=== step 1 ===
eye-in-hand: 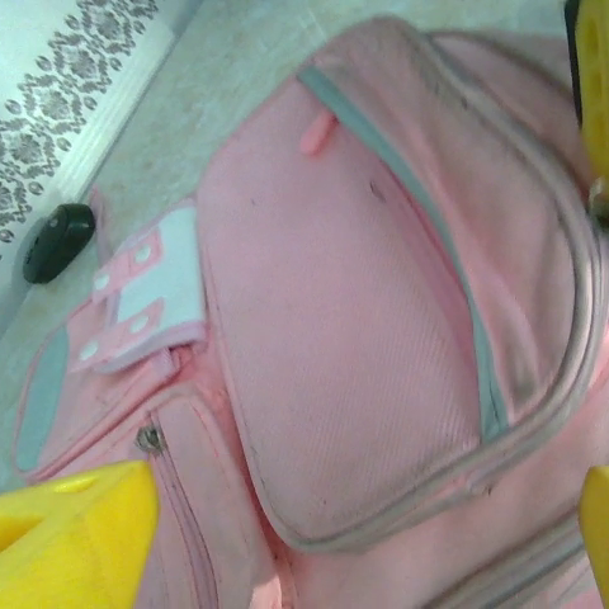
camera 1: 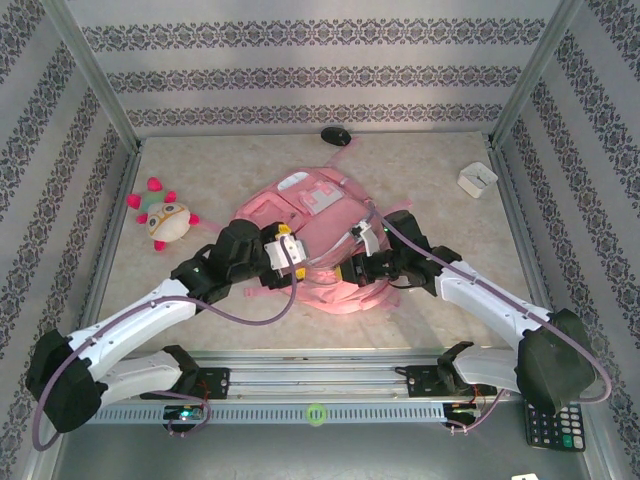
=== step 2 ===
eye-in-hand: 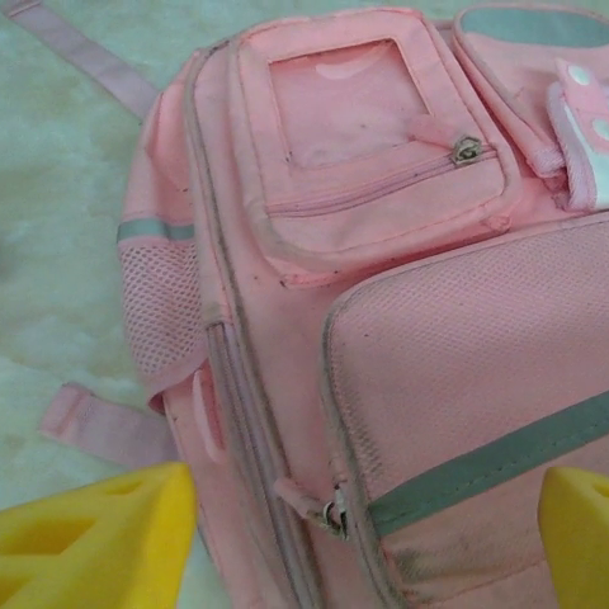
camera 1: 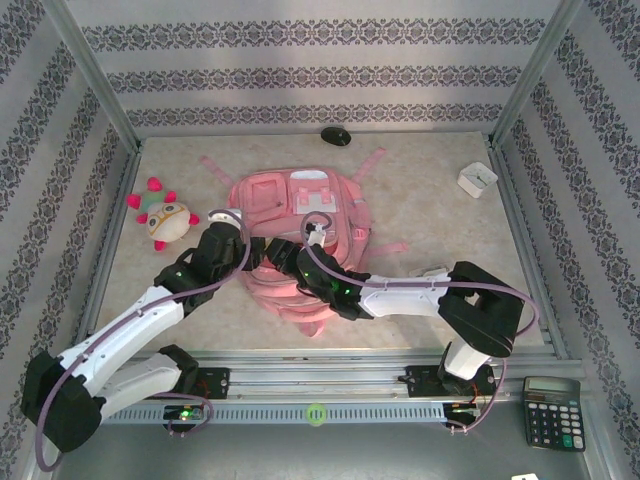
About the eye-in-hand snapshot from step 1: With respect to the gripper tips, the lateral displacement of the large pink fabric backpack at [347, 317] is 0.8 cm left.
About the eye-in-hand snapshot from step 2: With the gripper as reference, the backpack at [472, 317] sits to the right.
